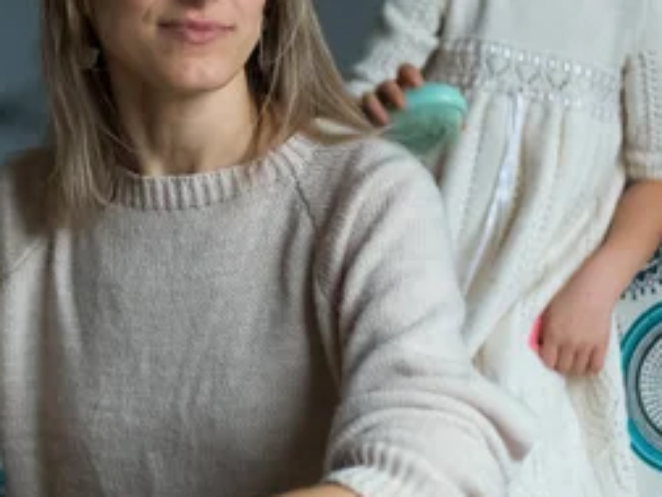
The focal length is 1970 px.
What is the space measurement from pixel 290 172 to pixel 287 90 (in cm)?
7

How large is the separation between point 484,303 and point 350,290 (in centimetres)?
41

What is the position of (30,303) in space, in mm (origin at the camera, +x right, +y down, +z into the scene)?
(-235, 43, 1530)

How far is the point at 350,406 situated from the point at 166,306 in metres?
0.22

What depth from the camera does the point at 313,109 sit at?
149 centimetres

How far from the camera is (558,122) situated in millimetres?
1793

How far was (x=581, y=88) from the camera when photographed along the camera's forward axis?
1.79 m

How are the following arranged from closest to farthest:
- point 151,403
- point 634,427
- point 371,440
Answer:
point 371,440
point 151,403
point 634,427

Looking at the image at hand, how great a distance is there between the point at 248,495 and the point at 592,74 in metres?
0.56

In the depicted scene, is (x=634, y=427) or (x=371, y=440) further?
(x=634, y=427)

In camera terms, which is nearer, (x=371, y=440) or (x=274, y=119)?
(x=371, y=440)

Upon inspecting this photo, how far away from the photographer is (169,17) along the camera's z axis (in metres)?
1.41

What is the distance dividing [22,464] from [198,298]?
22 cm

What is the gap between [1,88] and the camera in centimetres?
507

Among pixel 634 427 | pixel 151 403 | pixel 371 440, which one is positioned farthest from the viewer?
pixel 634 427

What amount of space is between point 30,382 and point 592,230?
0.57 metres

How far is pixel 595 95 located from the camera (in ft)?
5.89

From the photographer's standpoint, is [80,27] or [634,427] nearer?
[80,27]

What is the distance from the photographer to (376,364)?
4.31 ft

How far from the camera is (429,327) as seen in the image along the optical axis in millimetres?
1341

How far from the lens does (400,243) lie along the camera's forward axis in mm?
1380

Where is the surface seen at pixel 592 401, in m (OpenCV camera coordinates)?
(0.24, 0.14, 1.81)

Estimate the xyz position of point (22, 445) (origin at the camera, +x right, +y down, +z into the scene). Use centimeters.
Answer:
(-24, 16, 155)
